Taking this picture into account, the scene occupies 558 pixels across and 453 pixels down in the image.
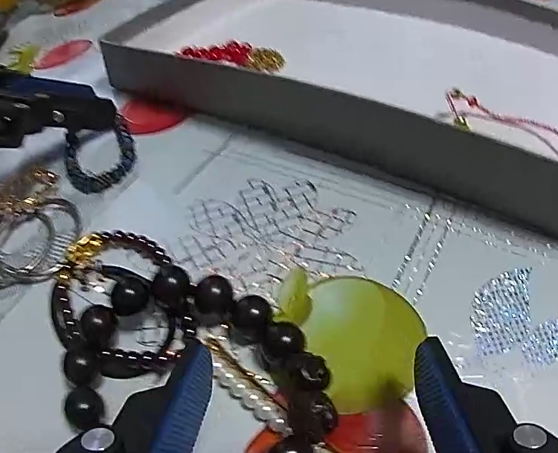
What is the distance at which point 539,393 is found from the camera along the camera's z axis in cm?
12.4

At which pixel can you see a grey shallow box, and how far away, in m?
(353, 129), 0.193 m

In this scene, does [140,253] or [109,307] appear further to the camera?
[140,253]

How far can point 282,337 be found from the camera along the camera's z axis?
0.446 feet

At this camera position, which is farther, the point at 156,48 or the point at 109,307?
the point at 156,48

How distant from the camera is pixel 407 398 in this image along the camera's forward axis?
0.130 meters

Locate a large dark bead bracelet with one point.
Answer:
(255, 317)

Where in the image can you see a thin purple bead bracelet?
[106,287]

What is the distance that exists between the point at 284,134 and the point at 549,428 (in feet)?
0.565

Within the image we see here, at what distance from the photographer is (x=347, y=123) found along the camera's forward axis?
19.2 cm

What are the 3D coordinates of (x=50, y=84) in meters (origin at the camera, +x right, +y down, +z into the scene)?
(-0.133, -0.082, 0.233)

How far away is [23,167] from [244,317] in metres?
0.175

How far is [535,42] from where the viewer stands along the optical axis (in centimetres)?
27.4

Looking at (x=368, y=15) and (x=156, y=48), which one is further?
(x=368, y=15)

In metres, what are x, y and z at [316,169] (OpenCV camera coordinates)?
(0.017, -0.026, 0.207)

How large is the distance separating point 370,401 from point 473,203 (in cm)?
10.0

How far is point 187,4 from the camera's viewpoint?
1.031ft

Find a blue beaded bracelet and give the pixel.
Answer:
(103,166)

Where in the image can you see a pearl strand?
[253,399]

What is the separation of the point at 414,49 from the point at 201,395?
0.858 ft

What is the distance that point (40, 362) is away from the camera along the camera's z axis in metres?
0.148

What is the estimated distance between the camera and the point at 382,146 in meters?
0.190
